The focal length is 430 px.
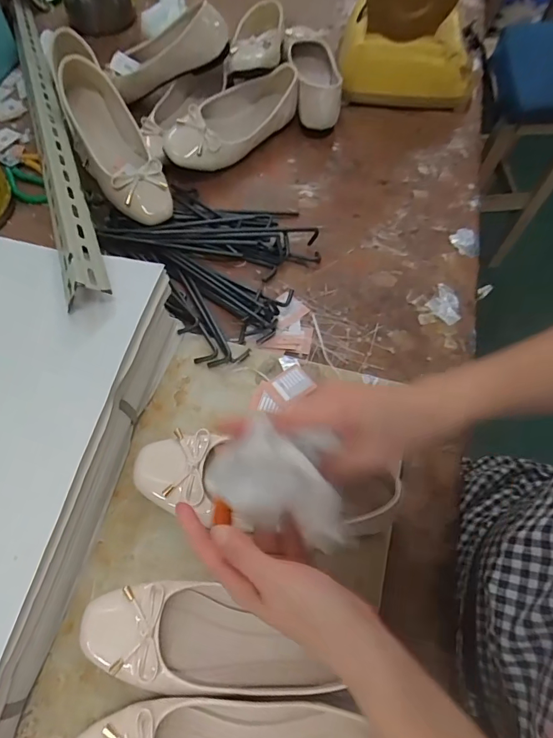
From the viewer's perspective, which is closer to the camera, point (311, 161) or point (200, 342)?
point (200, 342)

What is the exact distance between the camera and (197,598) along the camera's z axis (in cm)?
35.1

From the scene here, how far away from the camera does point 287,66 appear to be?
2.328 ft

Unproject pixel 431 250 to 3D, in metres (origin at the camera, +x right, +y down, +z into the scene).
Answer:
(0.194, -0.148, 0.627)

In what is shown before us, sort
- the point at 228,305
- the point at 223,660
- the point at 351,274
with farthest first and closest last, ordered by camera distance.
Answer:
the point at 351,274
the point at 228,305
the point at 223,660

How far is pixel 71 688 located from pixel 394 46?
0.89 metres

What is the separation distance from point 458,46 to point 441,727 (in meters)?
0.83

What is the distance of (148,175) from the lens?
582 millimetres

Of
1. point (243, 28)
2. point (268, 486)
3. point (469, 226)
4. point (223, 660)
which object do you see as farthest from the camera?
point (243, 28)

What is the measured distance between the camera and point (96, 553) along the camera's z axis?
370 millimetres

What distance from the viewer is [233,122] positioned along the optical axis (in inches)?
27.97

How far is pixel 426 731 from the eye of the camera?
23.2 centimetres

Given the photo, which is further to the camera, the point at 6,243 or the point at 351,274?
the point at 351,274

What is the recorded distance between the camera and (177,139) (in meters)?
0.64

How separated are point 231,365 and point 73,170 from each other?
310 millimetres

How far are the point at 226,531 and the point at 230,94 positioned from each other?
649 millimetres

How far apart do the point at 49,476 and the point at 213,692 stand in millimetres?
302

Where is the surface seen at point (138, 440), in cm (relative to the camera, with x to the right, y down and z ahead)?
(-15.2, 7.9, 43.2)

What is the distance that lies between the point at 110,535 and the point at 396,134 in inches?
28.82

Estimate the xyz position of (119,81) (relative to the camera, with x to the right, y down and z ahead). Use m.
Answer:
(-0.254, -0.436, 0.691)

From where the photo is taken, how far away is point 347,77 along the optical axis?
29.36 inches

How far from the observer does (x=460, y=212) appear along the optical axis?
2.192 feet

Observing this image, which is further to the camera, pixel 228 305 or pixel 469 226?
pixel 469 226
